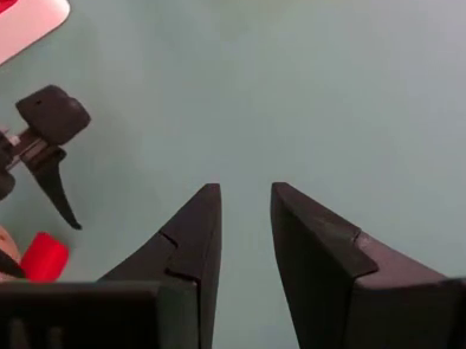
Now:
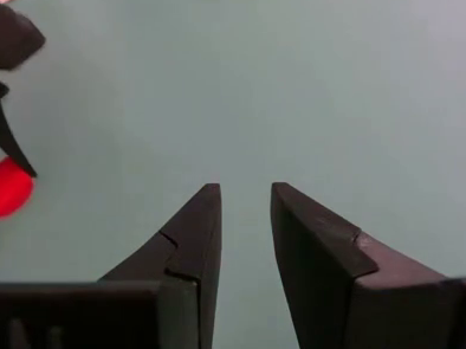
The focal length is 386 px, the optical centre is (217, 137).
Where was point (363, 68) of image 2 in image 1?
[373, 86]
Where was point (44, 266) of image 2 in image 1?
[81, 273]
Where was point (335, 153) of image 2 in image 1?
[347, 165]
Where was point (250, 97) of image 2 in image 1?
[267, 115]
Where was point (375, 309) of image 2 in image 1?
on the gripper
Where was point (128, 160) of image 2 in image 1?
[156, 175]
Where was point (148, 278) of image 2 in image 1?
on the gripper
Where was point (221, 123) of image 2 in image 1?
[241, 140]
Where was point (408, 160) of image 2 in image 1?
[417, 171]
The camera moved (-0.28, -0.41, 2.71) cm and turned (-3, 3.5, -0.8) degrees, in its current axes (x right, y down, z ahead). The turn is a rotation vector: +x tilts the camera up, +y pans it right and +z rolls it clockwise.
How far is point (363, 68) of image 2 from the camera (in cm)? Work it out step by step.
Same point in image 1: (373, 86)
Lens distortion: small
With the camera's turn undone = (373, 86) rotated by (3, -3.5, 0.8) degrees = (348, 69)
Parallax in x = 348 - 363 = -15 px
Pixels from centre = 348 - 217 = 131 px
Depth = (focal length * move right - pixels from centre * move ahead) / parallax = (386 * (-0.28) - 131 * 2.71) / (-15) = (-108.08 - 355.01) / (-15) = -463.09 / (-15) = 30.9 cm
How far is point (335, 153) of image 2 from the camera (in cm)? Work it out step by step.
Same point in image 1: (347, 165)
Lens distortion: small
With the camera's turn undone = (347, 165) rotated by (3, -3.5, 0.8) degrees = (321, 146)
Parallax in x = 321 - 335 = -14 px
Pixels from centre = 321 - 217 = 104 px
Depth = (focal length * move right - pixels from centre * move ahead) / parallax = (386 * (-0.28) - 104 * 2.71) / (-14) = (-108.08 - 281.84) / (-14) = -389.92 / (-14) = 27.9 cm
